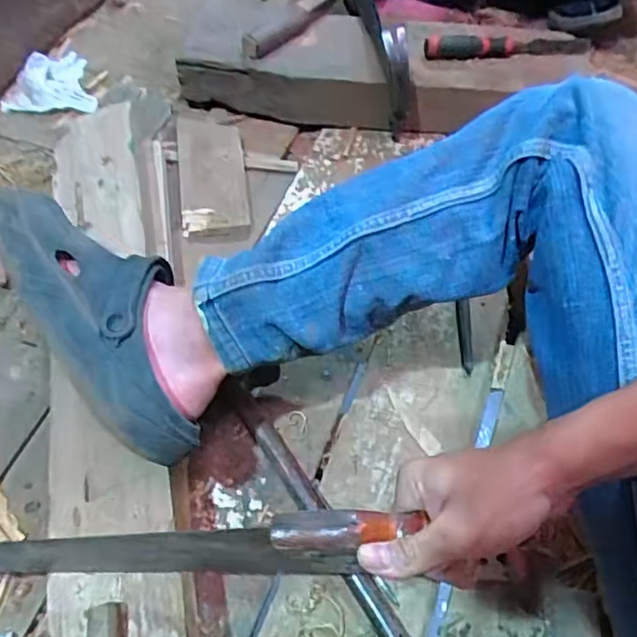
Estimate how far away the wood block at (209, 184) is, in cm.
81.4
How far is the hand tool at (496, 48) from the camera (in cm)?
83.8
